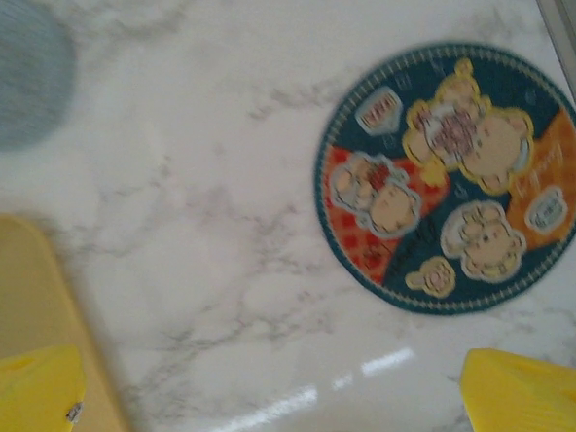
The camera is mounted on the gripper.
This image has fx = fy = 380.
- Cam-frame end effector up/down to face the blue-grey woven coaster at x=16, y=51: up
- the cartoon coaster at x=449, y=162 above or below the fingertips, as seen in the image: above
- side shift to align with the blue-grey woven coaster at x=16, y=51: 18 centimetres left
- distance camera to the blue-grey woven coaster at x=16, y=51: 26 centimetres
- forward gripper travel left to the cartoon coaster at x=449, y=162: 18 centimetres
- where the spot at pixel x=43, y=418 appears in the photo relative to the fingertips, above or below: below
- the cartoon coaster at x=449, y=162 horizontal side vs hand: right
